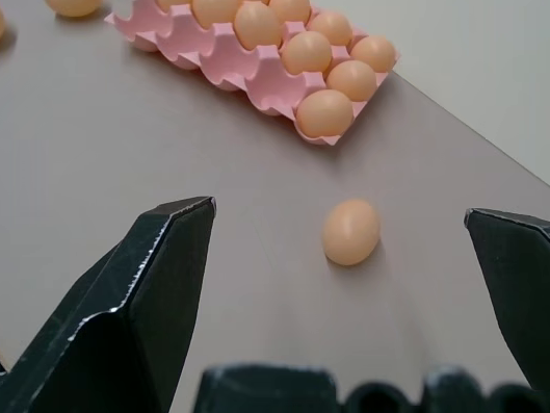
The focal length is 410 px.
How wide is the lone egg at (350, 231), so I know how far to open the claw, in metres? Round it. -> Approx. 0.04 m
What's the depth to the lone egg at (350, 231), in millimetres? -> Approx. 257 mm
